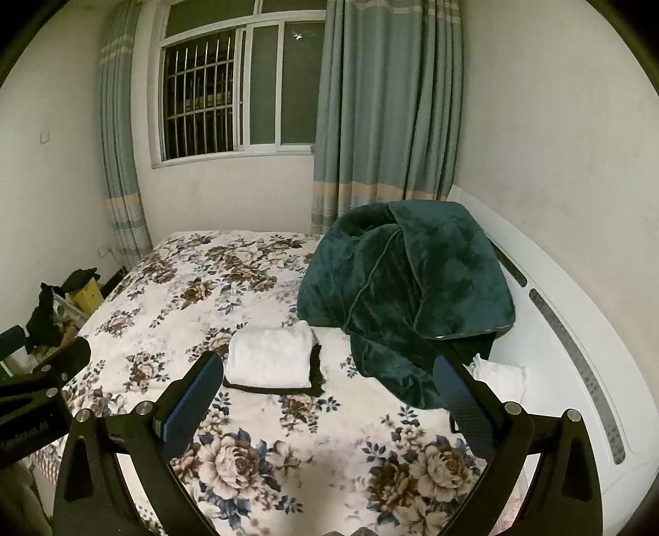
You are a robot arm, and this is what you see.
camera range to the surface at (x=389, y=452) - 521 millimetres.
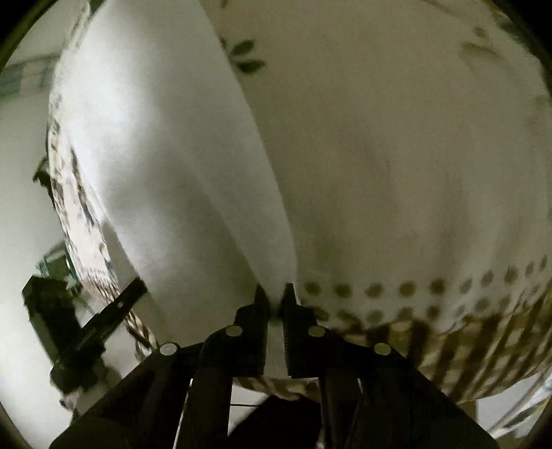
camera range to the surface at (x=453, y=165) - 67 millimetres.
